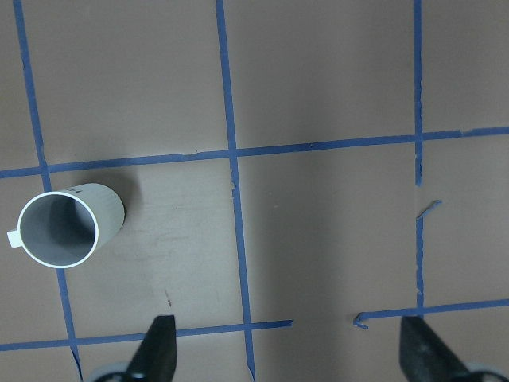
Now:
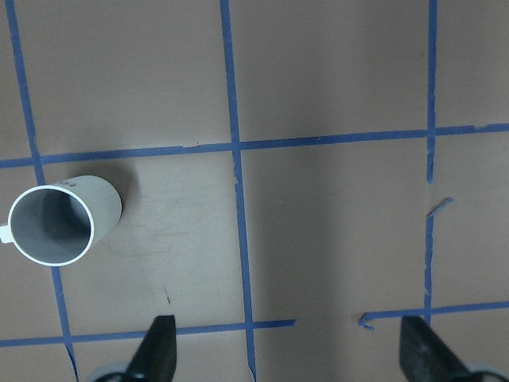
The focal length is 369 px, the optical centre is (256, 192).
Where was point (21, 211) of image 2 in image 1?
[30, 217]
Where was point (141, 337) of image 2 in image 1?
[142, 338]
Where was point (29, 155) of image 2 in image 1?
[37, 164]
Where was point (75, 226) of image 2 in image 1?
[80, 231]
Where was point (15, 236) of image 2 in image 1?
[24, 241]
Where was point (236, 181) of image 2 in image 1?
[233, 187]
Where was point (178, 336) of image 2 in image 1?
[178, 337]
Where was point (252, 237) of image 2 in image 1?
[249, 240]
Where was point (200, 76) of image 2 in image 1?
[198, 88]
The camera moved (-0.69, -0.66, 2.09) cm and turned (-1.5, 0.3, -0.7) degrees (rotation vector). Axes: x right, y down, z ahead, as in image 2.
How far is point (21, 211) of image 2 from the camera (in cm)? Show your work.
Match in image 1: (30, 217)
Lens distortion: small
Without the rotation = (30, 217) rotated by (1.5, -0.3, 0.7) degrees = (27, 205)
Shift in x = 27 - 21 = 6 px, too small to triangulate
Depth by eye ≈ 36.4 cm
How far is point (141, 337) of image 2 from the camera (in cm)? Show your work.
Match in image 1: (142, 338)
Lens distortion: small
Without the rotation = (142, 338) rotated by (1.5, -0.3, 0.7) degrees = (139, 326)
Shift in y = 326 - 337 = -11 px
Pixels from centre = 326 - 192 = 134 px
Depth = (focal length · move down - pixels from centre · move ahead) / shift = (369 · (-0.66) - 134 · 2.09) / (-11) = (-243.54 - 280.06) / (-11) = -523.6 / (-11) = 47.6 cm
